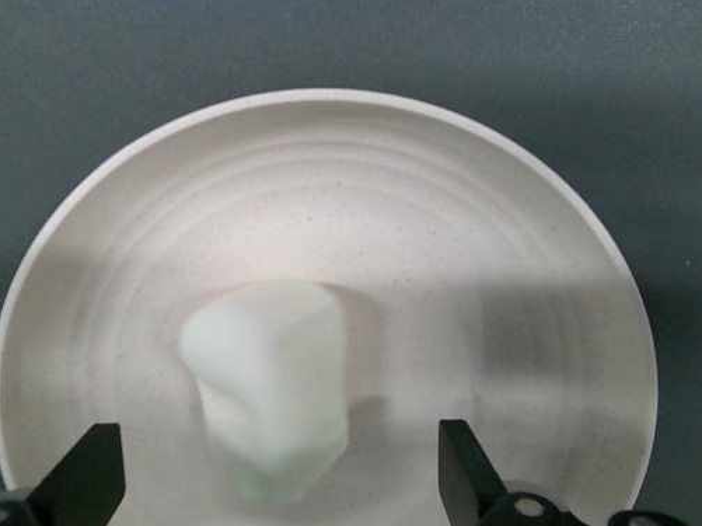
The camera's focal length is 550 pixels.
Planning a pinch grasp: is the bun narrower than the 2.2 centimetres finger gap?
No
Taking depth into account, what's the distance between the plate at x=115, y=260 and the bun at x=269, y=394? A rough figure will do. Use a full sentence.
The segment joining the plate and the bun has a length of 7 centimetres.
